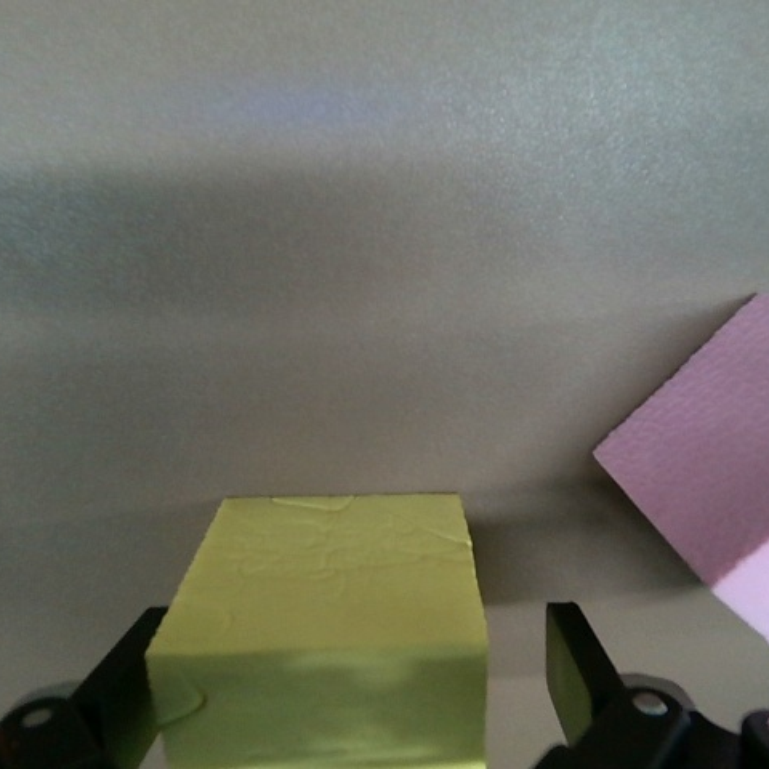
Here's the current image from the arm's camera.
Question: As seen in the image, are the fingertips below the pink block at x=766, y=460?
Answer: Yes

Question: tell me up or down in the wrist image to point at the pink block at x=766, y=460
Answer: Up

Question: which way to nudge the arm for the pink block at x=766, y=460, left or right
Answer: Right

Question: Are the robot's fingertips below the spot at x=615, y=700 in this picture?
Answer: No

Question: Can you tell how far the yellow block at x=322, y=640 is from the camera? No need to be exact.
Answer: 11 cm

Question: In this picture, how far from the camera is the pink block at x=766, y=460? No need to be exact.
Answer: 12 cm

